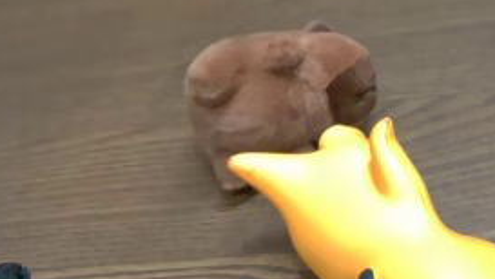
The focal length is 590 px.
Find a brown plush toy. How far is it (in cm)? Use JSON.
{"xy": [280, 84], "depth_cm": 32.7}
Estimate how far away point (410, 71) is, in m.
0.42
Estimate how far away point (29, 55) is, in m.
0.55
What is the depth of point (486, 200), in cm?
31.4
